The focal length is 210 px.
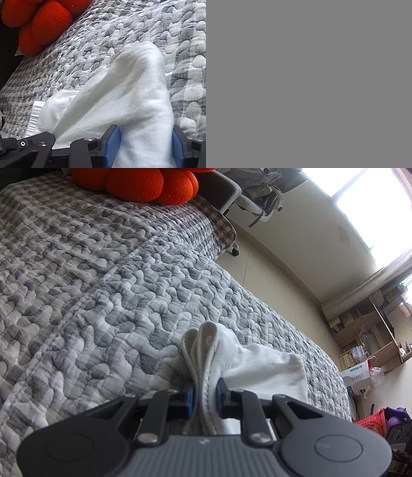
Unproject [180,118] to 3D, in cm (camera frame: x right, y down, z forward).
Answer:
(6.0, 2.8, 15.8)

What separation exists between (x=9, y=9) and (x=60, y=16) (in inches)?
6.46

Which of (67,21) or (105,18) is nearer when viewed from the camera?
(105,18)

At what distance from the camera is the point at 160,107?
13.1 centimetres

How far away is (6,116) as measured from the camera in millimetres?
573

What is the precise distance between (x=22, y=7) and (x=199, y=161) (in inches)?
23.68

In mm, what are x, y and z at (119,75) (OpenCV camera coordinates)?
(14, -7, 173)

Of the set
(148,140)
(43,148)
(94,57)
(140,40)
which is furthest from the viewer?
(94,57)

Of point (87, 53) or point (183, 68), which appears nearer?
point (183, 68)

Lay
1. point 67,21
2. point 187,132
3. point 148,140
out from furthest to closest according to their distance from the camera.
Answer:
1. point 67,21
2. point 187,132
3. point 148,140

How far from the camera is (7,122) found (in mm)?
537

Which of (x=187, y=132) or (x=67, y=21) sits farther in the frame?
(x=67, y=21)

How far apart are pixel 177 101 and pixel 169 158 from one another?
69mm

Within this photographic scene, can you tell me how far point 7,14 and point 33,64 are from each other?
0.572 ft

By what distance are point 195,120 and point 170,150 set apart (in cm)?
4.7

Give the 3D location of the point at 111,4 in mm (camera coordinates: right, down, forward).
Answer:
(16, -198, 512)

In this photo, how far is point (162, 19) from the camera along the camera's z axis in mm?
255

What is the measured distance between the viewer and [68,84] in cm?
31.9

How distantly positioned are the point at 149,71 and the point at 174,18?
123 mm

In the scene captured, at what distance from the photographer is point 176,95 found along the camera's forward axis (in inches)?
6.89

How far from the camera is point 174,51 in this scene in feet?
0.683

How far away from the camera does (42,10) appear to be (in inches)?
22.36

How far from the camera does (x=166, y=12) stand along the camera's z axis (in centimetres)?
26.0
